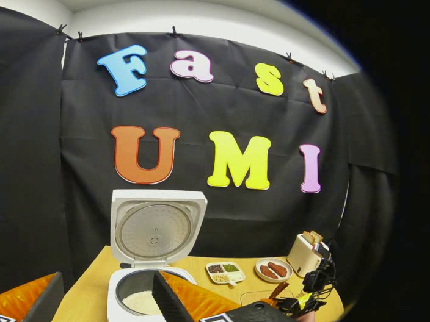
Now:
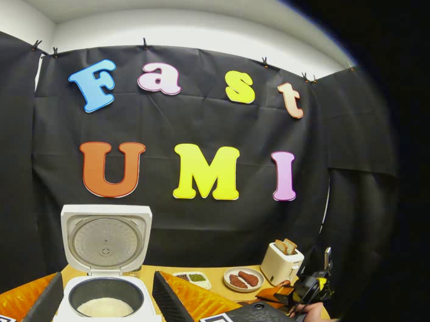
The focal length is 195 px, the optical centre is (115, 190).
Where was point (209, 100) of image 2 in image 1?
[240, 89]
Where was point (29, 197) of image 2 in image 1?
[57, 184]
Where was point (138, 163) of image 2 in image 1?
[173, 148]
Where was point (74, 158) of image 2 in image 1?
[106, 143]
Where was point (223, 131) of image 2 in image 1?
[255, 121]
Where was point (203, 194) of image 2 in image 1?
[236, 183]
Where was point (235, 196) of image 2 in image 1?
[266, 185]
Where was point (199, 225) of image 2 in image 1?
[231, 215]
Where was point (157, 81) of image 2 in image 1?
[189, 68]
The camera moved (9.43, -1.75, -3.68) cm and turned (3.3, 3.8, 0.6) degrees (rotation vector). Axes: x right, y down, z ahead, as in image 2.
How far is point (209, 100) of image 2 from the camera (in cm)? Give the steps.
In image 1: (240, 89)
Lens distortion: too large to triangulate
Estimated depth ≈ 77.7 cm
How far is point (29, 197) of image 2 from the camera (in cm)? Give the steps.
In image 1: (57, 184)
Lens distortion: too large to triangulate
Estimated depth ≈ 89.8 cm
